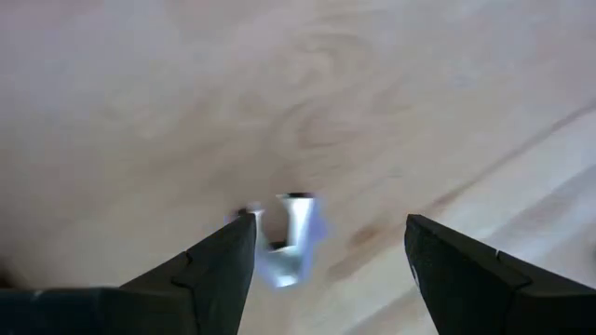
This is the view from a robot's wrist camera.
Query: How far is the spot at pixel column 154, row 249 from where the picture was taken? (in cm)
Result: 15.3 cm
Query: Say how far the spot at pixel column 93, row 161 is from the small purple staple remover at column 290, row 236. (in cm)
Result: 10.0 cm
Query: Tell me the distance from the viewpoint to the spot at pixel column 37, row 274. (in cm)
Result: 14.1 cm
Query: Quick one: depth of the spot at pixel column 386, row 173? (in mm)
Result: 180 mm
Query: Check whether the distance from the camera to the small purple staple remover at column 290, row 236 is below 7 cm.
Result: no
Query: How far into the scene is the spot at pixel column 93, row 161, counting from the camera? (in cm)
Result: 13.9 cm
